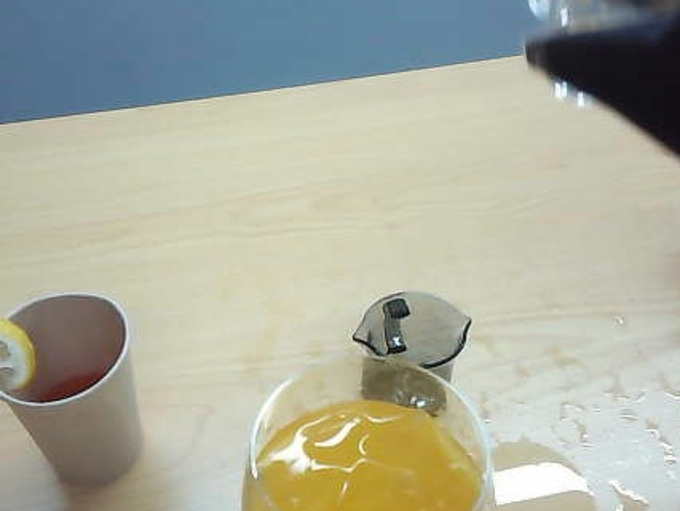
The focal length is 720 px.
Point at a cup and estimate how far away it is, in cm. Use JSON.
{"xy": [77, 406], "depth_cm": 35.1}
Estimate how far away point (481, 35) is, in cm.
73.5
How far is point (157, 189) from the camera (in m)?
0.62
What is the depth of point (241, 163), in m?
0.64
